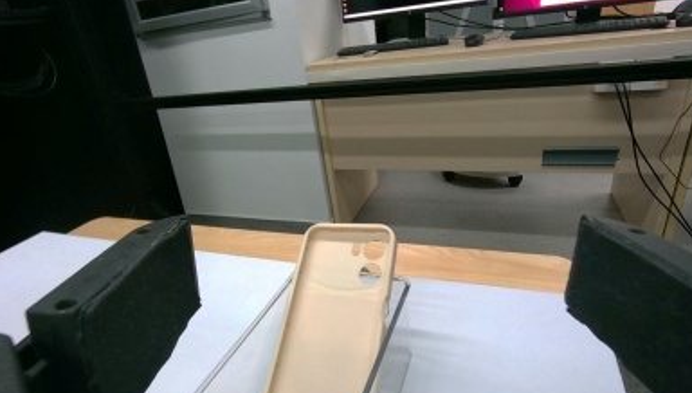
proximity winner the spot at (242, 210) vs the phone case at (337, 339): the phone case at (337, 339)
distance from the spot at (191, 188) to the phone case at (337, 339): 1.8 m
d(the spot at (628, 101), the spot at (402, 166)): 0.7 m
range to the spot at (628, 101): 1.1 m
